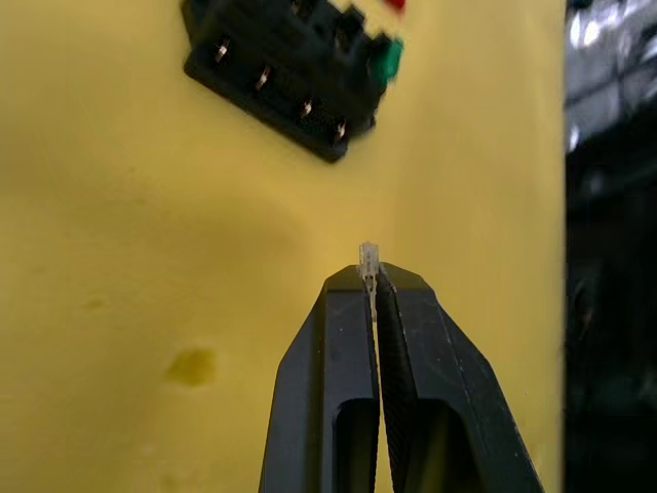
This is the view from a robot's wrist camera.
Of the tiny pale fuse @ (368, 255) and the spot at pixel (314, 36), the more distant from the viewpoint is the spot at pixel (314, 36).
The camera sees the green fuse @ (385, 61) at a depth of 14.8 centimeters.
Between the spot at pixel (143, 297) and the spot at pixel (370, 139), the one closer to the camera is the spot at pixel (143, 297).
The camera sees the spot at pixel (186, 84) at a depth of 13.5 centimeters.
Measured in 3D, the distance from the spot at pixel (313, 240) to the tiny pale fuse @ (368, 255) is 5.1 centimeters.
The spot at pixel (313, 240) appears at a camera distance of 14.6 centimeters.
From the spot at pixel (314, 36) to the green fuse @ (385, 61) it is 3.0 centimeters.
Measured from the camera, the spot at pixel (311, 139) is 14.8 centimeters away.
